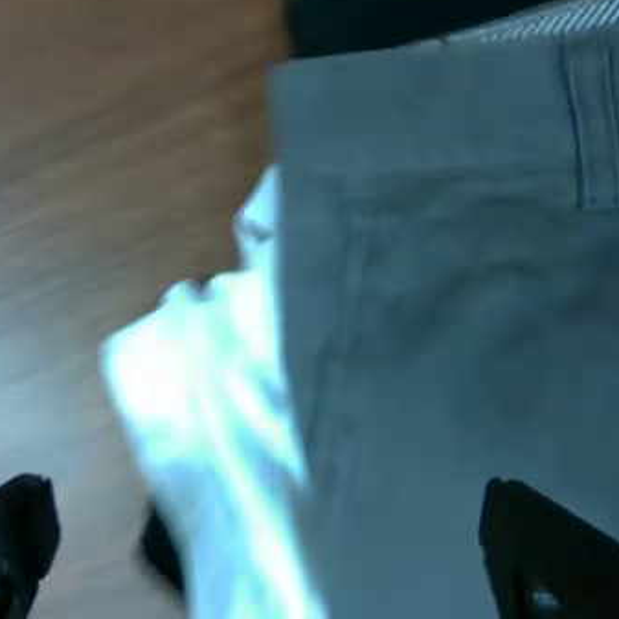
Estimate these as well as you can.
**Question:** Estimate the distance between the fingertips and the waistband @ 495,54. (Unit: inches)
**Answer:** Roughly 5.7 inches.

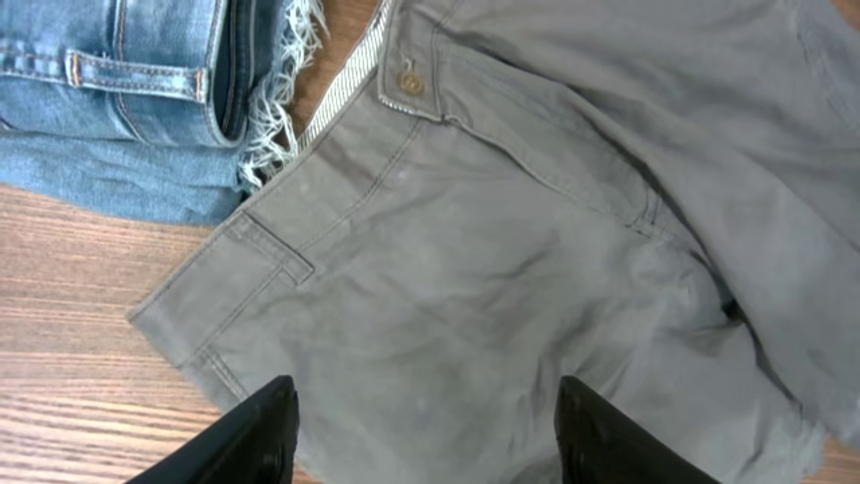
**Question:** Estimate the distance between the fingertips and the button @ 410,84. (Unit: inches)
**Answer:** Roughly 7.8 inches.

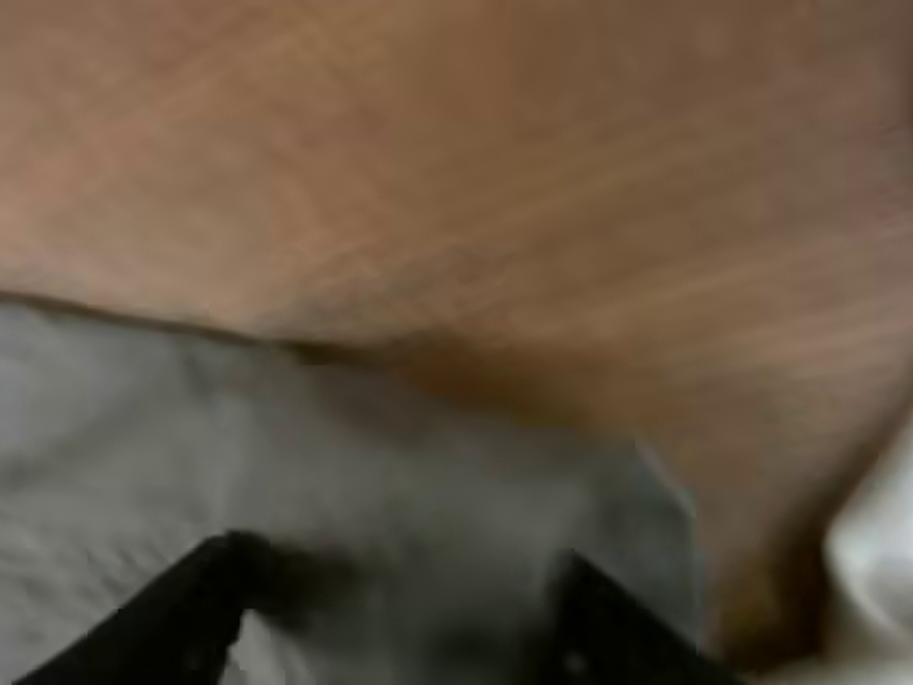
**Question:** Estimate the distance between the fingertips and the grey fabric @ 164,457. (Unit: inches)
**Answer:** Roughly 2.0 inches.

